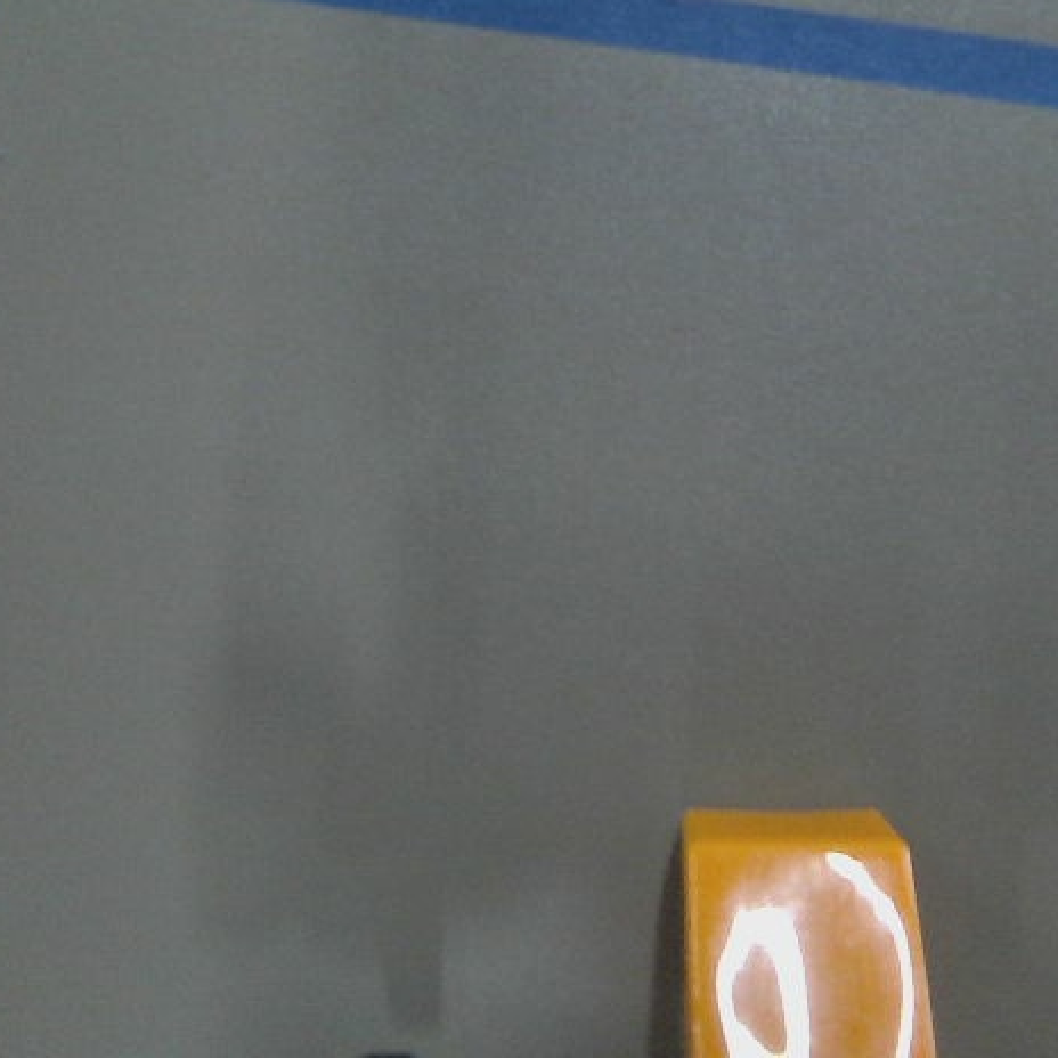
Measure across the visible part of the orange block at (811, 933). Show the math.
True size ≈ 3.1 cm
Edges: (687, 933), (920, 933)
Size in the image = 920 - 687 = 233 px
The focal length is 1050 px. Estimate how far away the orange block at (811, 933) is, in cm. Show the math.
Depth = focal length * true size / size in the image = 1050 * 3.1 / 233 = 14.0 cm
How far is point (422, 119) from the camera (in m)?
0.171
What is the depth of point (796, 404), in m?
0.169
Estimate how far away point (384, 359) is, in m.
0.170
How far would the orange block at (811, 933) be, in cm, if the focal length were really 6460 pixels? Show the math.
Depth = focal length * true size / size in the image = 6460 * 3.1 / 233 = 85.9 cm
